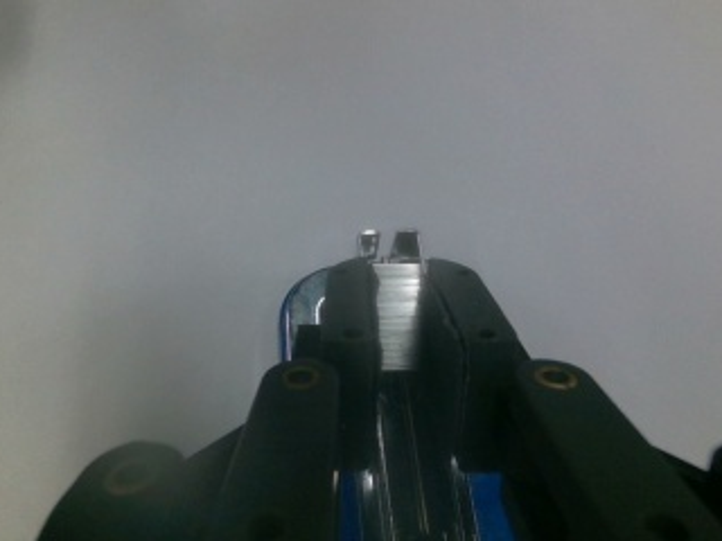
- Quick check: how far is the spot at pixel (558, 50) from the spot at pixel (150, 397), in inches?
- From the spot at pixel (558, 50) to the spot at pixel (150, 397) it is 8 in.
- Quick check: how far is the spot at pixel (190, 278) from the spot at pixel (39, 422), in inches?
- From the spot at pixel (190, 278) to the spot at pixel (39, 422) it is 2 in.
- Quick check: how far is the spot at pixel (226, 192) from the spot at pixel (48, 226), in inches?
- From the spot at pixel (226, 192) to the spot at pixel (48, 226) it is 2 in.
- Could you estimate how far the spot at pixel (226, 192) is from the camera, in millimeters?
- The spot at pixel (226, 192) sits 168 mm from the camera.
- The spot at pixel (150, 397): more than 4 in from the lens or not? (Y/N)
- Y
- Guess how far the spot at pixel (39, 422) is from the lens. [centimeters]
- Seen from the camera, the spot at pixel (39, 422) lies at a depth of 13 cm.
